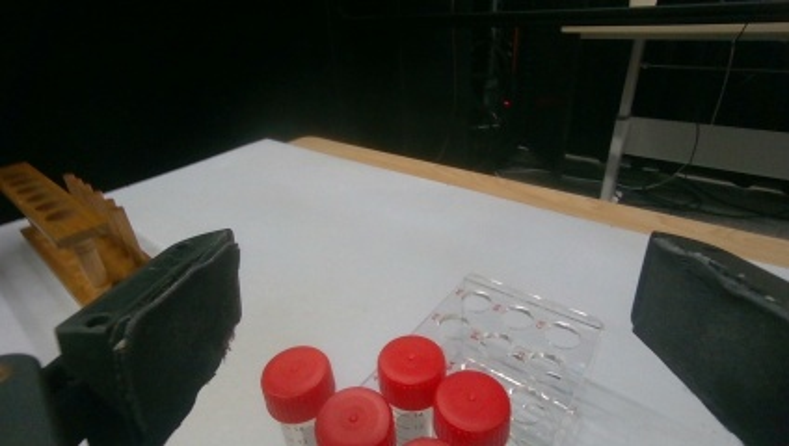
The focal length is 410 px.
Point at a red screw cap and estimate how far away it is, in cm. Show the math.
Location: (471, 411)
Edge pixels: (434, 407), (510, 407)
Size in pixels = 510 − 434 = 76 px
Physical size ≈ 2.0 cm
Depth = focal length × physical size / size in pixels = 410 × 2.0 / 76 = 10.8 cm
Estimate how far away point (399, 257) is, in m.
0.39
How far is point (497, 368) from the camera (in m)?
0.19
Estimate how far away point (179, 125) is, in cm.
118.1
